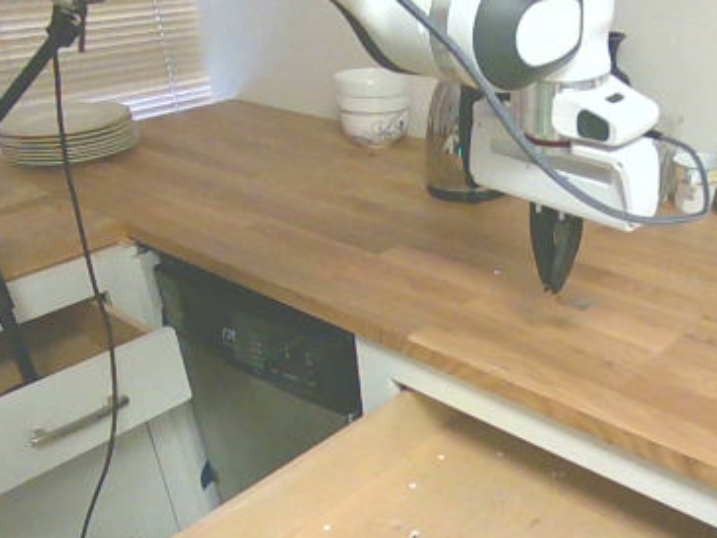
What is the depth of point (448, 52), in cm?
57.6
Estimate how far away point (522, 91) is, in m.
0.659
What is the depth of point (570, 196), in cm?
70.9
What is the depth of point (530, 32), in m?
0.556
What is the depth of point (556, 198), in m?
0.721
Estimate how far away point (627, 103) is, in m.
0.644
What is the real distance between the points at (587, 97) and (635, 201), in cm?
9.6
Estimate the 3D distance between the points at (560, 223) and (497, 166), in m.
0.084
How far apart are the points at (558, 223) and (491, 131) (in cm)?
10.9
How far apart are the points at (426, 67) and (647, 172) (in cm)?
20.4
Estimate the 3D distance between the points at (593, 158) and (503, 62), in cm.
14.8
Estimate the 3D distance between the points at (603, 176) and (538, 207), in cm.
9.1
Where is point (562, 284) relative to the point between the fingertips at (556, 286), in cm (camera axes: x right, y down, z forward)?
0.5, -0.1, -1.2
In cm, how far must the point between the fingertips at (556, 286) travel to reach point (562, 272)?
2.8
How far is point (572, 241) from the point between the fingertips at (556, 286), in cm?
6.1
